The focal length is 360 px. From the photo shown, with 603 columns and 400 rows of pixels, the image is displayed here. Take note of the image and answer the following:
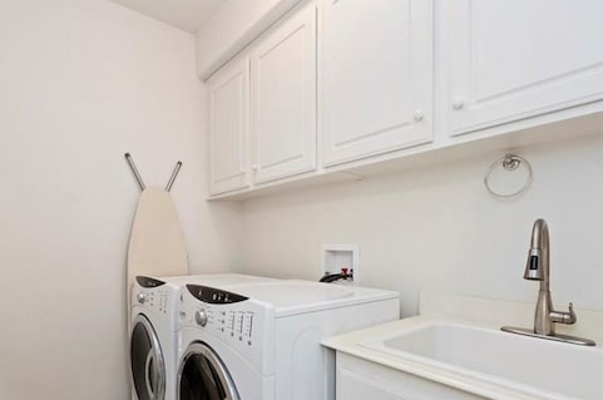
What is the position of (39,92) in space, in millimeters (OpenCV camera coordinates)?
(-1412, -574, 1936)

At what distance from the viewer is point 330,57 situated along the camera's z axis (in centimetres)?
159

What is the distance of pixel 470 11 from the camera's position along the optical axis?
115cm

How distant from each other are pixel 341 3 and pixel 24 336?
2227 millimetres

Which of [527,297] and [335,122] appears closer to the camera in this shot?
[527,297]

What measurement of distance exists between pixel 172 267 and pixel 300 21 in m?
1.57

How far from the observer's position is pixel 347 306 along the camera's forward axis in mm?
1244

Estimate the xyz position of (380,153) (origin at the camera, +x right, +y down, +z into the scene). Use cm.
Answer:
(30, -17, 139)

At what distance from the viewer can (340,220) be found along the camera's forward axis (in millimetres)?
1917

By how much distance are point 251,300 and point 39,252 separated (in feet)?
4.75

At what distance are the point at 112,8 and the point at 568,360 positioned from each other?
278cm

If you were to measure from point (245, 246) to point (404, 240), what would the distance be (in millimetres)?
1362

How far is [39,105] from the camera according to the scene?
193 cm

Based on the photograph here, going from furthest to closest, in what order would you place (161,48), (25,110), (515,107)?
(161,48), (25,110), (515,107)

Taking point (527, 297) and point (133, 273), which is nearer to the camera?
point (527, 297)

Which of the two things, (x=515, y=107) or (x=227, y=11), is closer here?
(x=515, y=107)

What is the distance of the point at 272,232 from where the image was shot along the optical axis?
238cm

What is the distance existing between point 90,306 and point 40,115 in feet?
3.55

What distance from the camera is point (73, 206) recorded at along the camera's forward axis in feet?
6.51

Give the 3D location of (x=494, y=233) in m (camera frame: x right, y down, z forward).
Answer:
(0.71, 0.13, 1.34)

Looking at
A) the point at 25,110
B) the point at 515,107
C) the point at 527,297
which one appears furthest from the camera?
the point at 25,110

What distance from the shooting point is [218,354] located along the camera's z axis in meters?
1.18

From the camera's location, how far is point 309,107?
1683 mm
